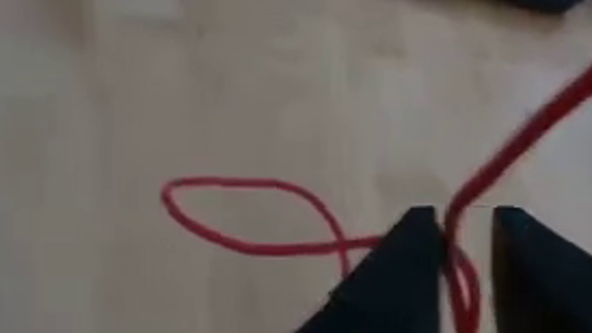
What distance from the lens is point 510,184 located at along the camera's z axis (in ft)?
1.222

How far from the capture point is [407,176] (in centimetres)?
35.9

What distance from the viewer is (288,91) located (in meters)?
0.370

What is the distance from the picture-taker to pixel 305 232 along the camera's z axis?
0.329 m

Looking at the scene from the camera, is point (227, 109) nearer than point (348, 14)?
Yes

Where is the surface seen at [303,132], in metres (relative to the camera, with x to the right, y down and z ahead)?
(0.005, -0.017, 0.358)

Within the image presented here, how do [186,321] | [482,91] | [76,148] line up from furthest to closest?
[482,91]
[76,148]
[186,321]

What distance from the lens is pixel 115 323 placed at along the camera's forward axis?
11.40 inches

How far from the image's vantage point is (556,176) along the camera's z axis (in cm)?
38.3

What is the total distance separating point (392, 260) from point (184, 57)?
298mm

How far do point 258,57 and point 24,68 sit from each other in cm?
11.1

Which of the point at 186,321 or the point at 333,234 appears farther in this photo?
the point at 333,234

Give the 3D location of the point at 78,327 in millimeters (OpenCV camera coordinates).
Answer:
(-81, 60, 286)

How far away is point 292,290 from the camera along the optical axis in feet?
1.024

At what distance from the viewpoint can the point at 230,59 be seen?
1.222 ft

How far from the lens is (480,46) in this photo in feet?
1.395

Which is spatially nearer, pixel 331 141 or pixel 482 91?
pixel 331 141

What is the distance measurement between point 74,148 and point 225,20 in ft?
0.361

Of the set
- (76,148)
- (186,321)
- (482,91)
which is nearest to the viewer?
(186,321)

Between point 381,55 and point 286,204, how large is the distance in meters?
0.118

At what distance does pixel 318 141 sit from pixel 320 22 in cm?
8.4

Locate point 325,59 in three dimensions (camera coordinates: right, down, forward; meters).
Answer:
(0.017, -0.059, 0.388)

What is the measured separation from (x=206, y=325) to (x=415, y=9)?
0.236 m
